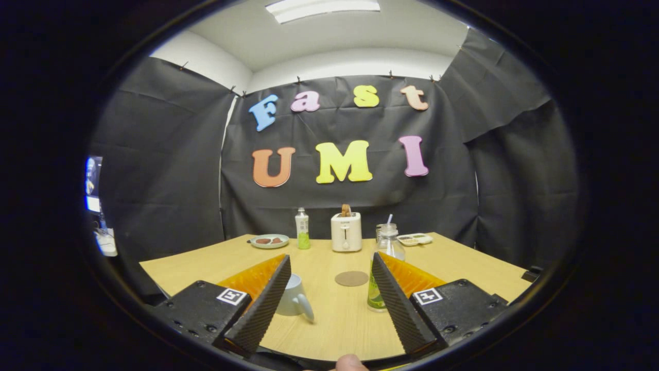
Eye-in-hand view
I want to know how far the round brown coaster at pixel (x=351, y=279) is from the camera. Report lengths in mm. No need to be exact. 398 millimeters
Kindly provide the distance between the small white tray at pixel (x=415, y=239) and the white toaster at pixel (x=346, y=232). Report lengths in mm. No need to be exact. 330 millimeters
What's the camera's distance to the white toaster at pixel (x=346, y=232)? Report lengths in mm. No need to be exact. 637 millimeters
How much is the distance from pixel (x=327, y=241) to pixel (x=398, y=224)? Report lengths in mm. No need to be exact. 414 millimeters
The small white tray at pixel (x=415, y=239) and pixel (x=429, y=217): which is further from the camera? pixel (x=429, y=217)
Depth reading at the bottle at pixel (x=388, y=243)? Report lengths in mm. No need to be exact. 243 millimeters
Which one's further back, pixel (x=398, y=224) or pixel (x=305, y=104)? pixel (x=305, y=104)
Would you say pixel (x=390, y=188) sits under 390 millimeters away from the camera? no
